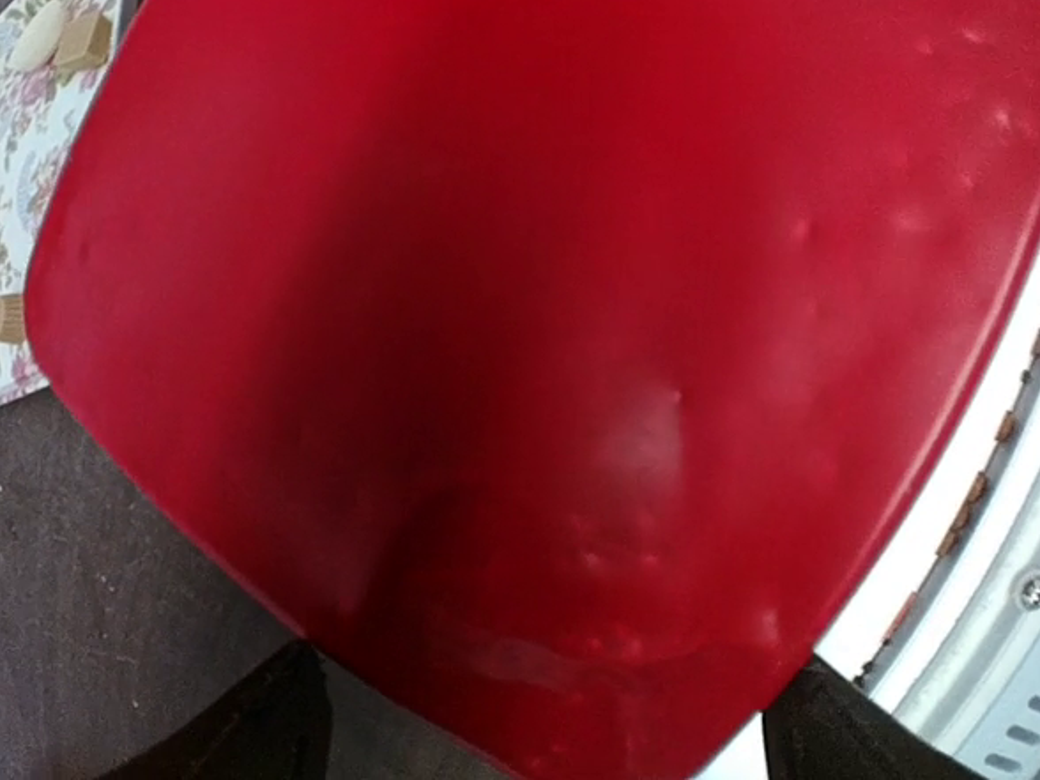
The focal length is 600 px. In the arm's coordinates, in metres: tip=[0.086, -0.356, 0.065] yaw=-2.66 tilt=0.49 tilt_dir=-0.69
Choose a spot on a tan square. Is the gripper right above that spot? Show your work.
Tan square: pixel (85, 41)
Spot straight below the gripper: (545, 681)
Offset right in the image ≈ -0.190 m
Offset up in the image ≈ 0.185 m
Image right, in the arm's axes = (cos(yaw), sin(yaw)) = (cos(-2.66), sin(-2.66)) = (-0.886, -0.463)
Image up, in the arm's axes = (-sin(yaw), cos(yaw)) = (0.463, -0.886)
Move = offset right × image right + offset up × image up = -0.190 × (-0.886, -0.463) + 0.185 × (0.463, -0.886) = (0.254, -0.076) m
Target = tip + move = (0.086, -0.356) + (0.254, -0.076) = (0.340, -0.432) m
Length of the move = √(0.254² + (-0.076)²) = 0.265 m
Lined up (within 0.02 m)? 0.265 ≥ 0.02, so no
